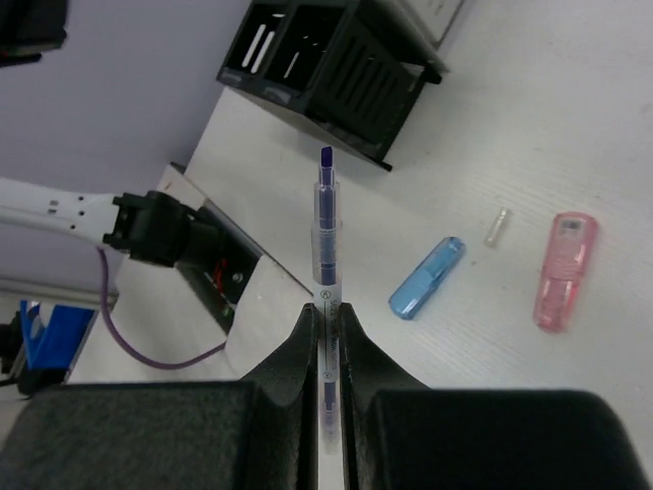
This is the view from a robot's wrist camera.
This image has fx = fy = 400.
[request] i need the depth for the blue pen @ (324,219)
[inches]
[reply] about 5.0 in
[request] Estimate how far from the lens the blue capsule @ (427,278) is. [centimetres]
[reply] about 34.7 cm
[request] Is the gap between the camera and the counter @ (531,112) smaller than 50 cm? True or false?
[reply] true
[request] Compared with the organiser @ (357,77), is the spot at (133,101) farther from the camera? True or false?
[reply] true
